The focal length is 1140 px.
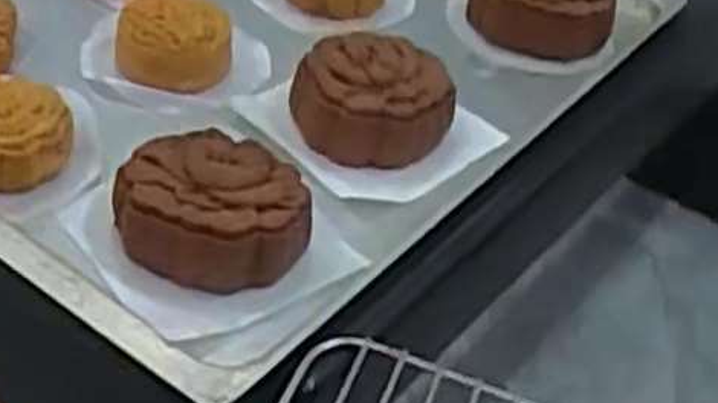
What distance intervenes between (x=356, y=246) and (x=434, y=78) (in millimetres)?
106

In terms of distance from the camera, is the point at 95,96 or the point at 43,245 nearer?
the point at 43,245

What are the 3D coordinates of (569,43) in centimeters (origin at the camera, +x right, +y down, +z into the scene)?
(11.6, -8.9, 64.5)

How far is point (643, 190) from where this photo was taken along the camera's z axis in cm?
186.2

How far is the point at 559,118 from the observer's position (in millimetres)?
580

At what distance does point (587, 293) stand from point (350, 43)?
1305mm

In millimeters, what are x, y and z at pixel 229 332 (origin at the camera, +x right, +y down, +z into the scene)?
(-50, 50, 439)

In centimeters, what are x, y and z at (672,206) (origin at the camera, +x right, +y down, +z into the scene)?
(49.7, 0.5, 188.8)

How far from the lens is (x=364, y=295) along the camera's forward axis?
467 mm

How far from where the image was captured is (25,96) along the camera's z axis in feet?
1.63

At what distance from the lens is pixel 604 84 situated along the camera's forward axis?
0.62 meters

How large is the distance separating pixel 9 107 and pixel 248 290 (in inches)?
5.37

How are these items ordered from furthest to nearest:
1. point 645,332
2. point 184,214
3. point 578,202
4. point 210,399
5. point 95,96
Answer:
point 645,332, point 578,202, point 95,96, point 184,214, point 210,399

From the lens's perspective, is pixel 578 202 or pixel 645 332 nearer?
pixel 578 202

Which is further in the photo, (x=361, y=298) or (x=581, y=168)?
(x=581, y=168)

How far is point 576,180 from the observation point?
598 millimetres

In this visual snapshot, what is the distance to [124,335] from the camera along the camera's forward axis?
422mm

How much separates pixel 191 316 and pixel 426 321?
0.11 metres

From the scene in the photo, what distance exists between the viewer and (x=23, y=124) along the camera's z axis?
1.581 feet

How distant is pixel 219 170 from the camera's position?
0.47 metres

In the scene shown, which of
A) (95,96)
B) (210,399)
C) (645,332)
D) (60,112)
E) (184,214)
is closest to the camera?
(210,399)

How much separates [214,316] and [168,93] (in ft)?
0.48

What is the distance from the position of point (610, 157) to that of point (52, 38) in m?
0.31
